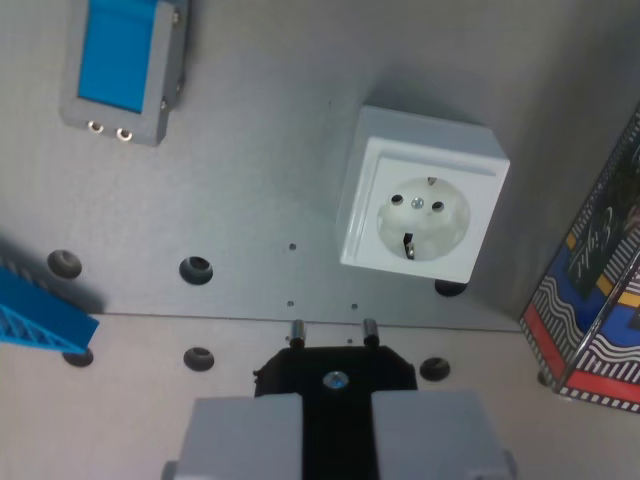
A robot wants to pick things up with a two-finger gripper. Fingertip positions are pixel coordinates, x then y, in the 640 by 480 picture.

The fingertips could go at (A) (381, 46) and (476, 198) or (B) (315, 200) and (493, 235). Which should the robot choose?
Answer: B

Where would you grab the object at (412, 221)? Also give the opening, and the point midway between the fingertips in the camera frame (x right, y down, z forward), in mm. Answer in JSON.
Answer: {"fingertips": [[327, 173], [498, 205]], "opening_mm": 84, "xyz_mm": [39, -28, 278]}

